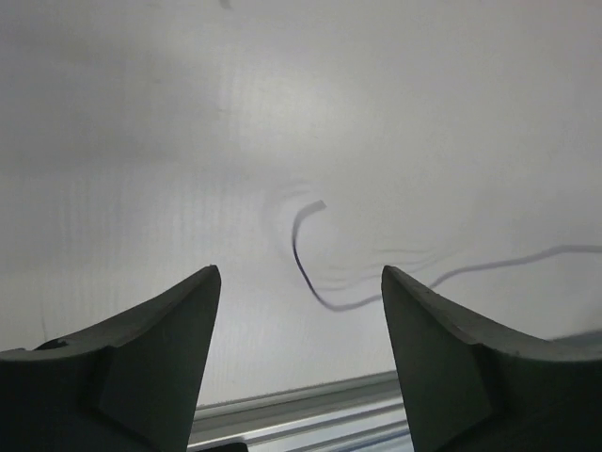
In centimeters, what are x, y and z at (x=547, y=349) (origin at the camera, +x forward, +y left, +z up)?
(6.7, -4.8, -2.1)

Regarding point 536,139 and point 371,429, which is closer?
point 536,139

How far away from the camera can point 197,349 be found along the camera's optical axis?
12.2cm

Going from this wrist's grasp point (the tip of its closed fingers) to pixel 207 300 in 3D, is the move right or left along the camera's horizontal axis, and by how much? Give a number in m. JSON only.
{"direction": "left", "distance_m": 0.029}

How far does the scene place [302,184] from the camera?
0.228m

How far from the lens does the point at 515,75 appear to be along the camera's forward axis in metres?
0.243

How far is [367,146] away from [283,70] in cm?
7.1

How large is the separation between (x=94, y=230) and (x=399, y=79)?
0.194 meters

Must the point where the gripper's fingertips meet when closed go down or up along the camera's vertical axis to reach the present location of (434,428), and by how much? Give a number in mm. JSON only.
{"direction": "down", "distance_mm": 32}

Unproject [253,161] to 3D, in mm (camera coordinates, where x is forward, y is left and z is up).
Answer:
(211, 22, 42)

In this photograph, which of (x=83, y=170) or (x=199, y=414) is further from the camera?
(x=199, y=414)

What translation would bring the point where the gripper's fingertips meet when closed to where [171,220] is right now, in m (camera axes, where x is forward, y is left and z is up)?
(0.062, 0.067, 0.025)

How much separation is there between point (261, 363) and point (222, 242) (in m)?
0.114

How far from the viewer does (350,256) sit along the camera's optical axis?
0.881 feet

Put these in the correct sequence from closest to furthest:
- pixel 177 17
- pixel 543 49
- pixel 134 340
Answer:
pixel 134 340
pixel 177 17
pixel 543 49

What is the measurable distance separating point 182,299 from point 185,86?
121 millimetres

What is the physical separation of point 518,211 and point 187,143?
27.6cm

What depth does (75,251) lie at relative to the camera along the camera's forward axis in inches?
7.94

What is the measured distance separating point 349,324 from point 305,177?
0.452 feet

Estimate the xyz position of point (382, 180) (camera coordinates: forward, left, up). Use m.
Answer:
(0.247, -0.061, 0.036)

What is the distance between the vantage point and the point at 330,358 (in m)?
0.314

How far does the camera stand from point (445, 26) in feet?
0.692

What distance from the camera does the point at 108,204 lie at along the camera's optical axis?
0.196 m

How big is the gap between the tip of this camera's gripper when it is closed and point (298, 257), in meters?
0.104

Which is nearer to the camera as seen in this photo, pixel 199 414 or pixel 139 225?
pixel 139 225

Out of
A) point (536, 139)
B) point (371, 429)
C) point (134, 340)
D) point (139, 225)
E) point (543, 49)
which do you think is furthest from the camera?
point (371, 429)

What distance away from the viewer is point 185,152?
197 mm
